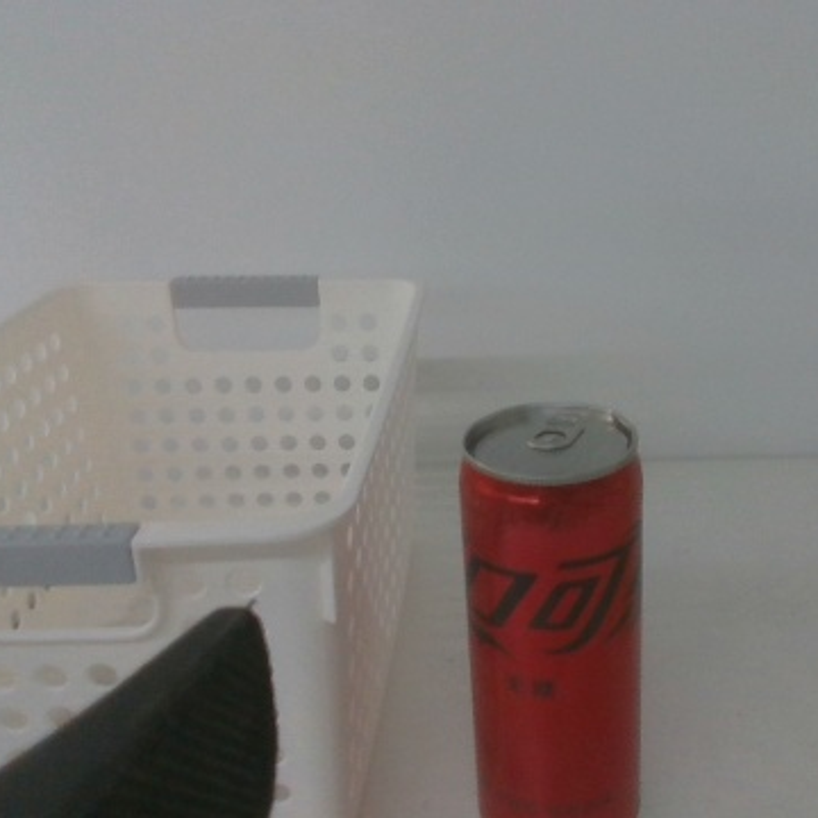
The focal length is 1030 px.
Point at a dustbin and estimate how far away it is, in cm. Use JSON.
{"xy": [96, 455], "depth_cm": 51.4}
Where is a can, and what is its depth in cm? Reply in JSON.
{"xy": [551, 603], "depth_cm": 29.2}
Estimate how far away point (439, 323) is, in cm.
61.0
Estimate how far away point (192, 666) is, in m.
0.10
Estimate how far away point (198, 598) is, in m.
0.28
